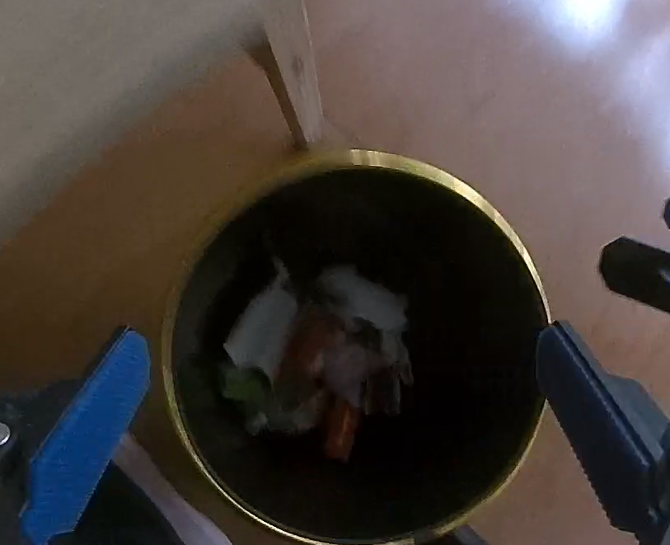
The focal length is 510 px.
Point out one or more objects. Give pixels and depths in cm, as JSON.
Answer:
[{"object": "gold-rimmed bin", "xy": [526, 281], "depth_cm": 33.3}, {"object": "trash", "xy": [320, 355], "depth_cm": 46.7}]

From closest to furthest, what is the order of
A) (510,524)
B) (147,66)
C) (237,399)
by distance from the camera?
1. (147,66)
2. (237,399)
3. (510,524)

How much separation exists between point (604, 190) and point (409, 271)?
1.385ft

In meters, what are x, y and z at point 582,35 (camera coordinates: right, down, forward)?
(0.432, -0.393, 0.733)

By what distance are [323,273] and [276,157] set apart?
187 millimetres

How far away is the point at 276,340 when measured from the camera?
45.2cm

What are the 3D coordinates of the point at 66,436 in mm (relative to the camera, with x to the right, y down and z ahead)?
(-45, 30, 76)

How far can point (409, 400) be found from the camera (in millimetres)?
474

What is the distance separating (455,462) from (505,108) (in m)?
0.517

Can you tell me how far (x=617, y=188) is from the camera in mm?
681

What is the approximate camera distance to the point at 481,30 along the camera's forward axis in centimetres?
70.0

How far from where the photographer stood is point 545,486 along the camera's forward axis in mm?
559

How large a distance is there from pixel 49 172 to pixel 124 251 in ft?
1.598

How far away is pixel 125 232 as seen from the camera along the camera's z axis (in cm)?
55.1

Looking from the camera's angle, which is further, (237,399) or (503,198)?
(503,198)

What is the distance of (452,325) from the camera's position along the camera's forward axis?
0.436 meters

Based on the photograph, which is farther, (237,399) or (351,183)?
(237,399)

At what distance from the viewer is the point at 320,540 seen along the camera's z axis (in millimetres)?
259
